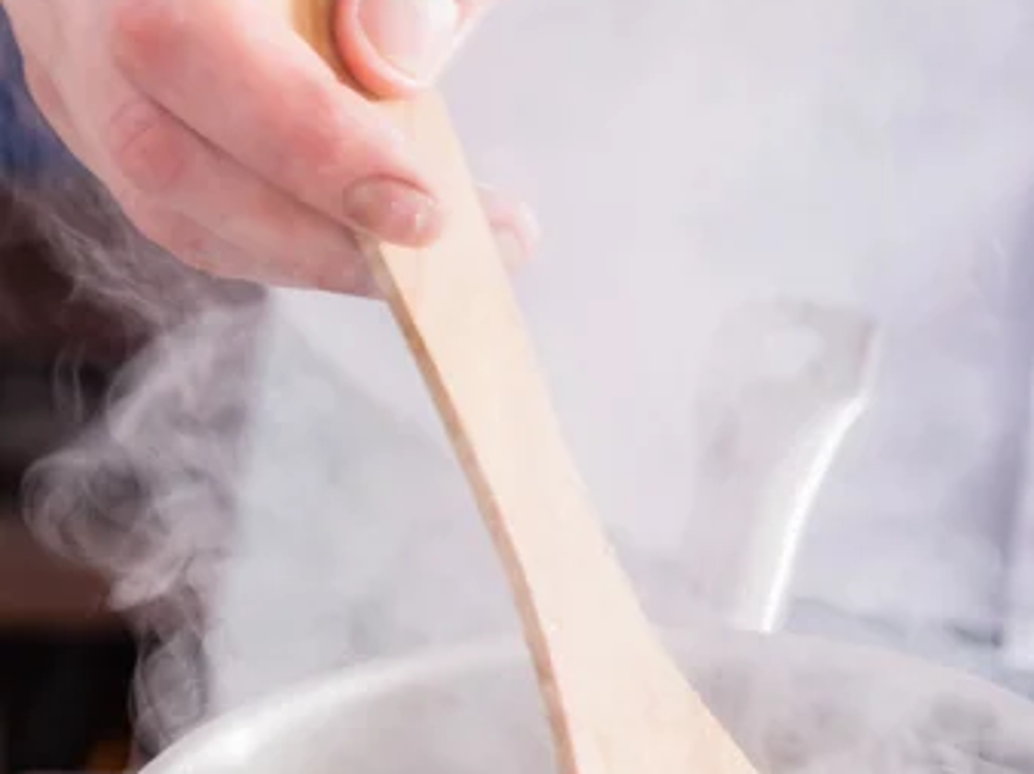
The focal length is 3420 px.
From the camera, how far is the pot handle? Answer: 69.7 centimeters
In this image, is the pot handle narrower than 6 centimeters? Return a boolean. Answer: true
